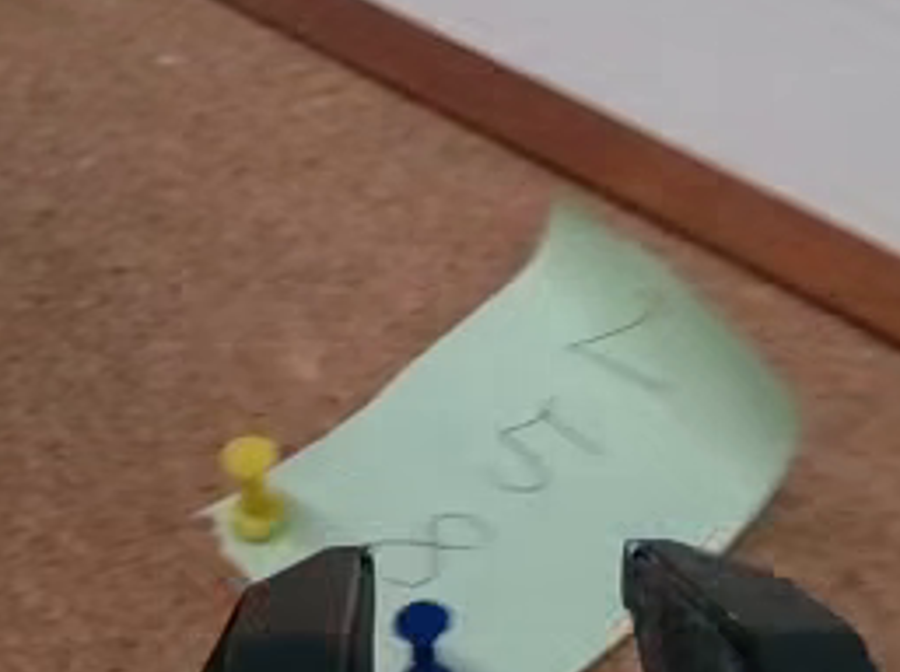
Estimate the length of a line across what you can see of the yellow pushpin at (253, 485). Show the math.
True size ~ 1.4 cm
Endpoints: (247, 435), (261, 539)
Size in the image = sqrt((261 - 247)**2 + (539 - 435)**2) = 105 px
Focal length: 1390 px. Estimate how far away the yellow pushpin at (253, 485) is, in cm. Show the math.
Distance = focal length * true size / size in the image = 1390 * 1.4 / 105 = 18.5 cm
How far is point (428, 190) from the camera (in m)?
0.23
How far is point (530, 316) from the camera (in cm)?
20.7
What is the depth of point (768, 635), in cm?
8.0
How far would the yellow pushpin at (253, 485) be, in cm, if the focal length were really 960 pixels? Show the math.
Distance = focal length * true size / size in the image = 960 * 1.4 / 105 = 12.8 cm
